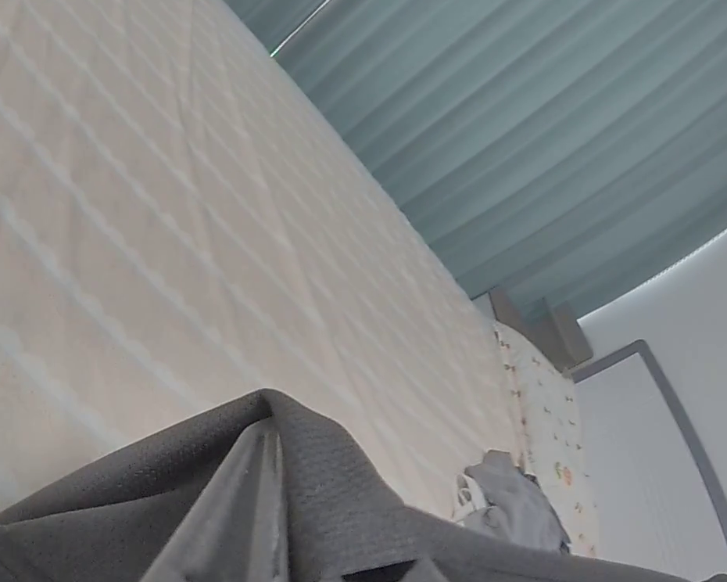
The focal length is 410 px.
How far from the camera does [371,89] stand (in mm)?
1371

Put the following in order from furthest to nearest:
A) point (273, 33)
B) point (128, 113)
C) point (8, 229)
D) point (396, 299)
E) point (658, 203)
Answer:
1. point (658, 203)
2. point (273, 33)
3. point (396, 299)
4. point (128, 113)
5. point (8, 229)

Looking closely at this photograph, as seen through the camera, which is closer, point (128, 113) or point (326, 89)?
point (128, 113)

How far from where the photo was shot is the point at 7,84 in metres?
0.281

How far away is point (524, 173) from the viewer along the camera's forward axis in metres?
1.484

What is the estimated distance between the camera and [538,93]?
1311 millimetres

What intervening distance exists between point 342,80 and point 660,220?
1.428 m

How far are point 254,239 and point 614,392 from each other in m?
1.438

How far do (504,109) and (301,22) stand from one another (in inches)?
31.78

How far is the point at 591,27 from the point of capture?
115.6 cm

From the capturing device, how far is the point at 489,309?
1.743 m

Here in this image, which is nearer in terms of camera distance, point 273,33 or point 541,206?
point 273,33

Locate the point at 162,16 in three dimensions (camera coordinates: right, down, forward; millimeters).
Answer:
(-384, -534, 611)

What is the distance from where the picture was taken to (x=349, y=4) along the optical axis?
1200mm

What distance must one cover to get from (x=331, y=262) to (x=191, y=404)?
1.305ft

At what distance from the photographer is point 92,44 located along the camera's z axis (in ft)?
1.362

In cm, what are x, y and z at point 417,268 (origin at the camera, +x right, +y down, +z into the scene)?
(14.5, -5.7, 108.8)

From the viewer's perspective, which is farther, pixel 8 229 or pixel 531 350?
pixel 531 350

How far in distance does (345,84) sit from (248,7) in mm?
476

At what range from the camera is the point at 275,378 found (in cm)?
45.6

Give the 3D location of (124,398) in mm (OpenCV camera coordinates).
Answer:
(-188, 94, 292)

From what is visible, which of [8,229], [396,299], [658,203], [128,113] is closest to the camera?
[8,229]

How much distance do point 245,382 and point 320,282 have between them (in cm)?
25.7
